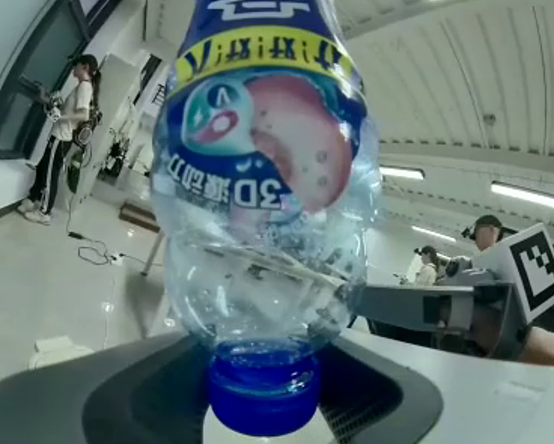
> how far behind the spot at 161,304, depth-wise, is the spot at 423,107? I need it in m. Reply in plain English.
Roughly 1.18 metres farther from the camera.
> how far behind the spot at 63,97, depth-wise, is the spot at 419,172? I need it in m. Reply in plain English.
Roughly 1.48 metres farther from the camera.
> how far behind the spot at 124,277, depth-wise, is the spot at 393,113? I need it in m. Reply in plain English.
Roughly 1.09 metres farther from the camera.
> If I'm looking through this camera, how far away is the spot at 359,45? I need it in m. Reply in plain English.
Somewhere near 1.77 metres.
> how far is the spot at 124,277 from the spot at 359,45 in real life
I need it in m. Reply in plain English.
Just about 2.92 metres.
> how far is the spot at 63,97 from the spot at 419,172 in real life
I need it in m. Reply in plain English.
Approximately 4.64 metres.
